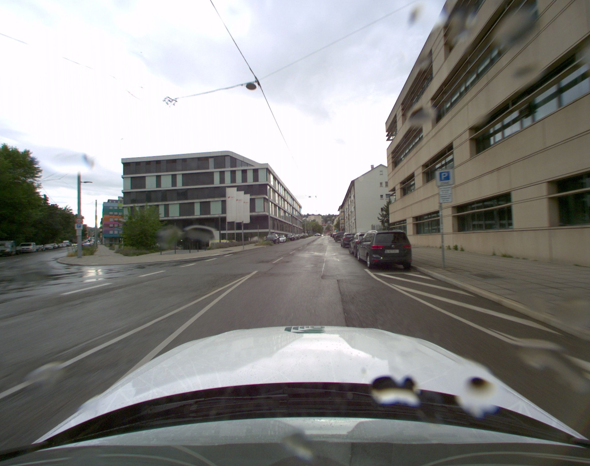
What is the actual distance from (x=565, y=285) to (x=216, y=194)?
58.9 metres

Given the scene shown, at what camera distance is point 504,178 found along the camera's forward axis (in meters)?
11.4

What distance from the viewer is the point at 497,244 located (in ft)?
39.6

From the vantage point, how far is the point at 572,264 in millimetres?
8236

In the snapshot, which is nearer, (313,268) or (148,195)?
(313,268)

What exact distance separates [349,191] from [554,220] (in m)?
58.0

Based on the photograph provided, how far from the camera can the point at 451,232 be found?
16.5 meters

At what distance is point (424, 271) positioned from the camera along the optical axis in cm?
896

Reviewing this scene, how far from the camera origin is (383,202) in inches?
2079

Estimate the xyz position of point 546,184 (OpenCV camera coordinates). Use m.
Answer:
(9.66, -1.85, 9.19)

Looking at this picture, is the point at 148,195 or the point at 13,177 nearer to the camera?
the point at 13,177

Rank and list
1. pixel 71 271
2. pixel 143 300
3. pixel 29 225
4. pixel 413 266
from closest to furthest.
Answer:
pixel 143 300
pixel 413 266
pixel 71 271
pixel 29 225

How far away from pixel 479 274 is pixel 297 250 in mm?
16421

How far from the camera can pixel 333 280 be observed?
8001mm

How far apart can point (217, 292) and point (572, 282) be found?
8994mm

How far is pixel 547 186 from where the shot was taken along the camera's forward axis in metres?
9.19

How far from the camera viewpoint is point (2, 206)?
41.7 meters

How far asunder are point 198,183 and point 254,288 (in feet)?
189

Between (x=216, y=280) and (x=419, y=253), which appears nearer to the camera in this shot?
(x=216, y=280)

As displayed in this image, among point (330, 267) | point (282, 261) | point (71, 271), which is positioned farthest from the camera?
point (71, 271)

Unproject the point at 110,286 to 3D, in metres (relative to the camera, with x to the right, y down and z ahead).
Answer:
(-6.16, 1.77, 8.41)

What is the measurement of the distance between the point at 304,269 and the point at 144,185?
63.8 meters

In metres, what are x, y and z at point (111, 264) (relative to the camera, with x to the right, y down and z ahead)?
(-13.02, 2.20, 17.79)
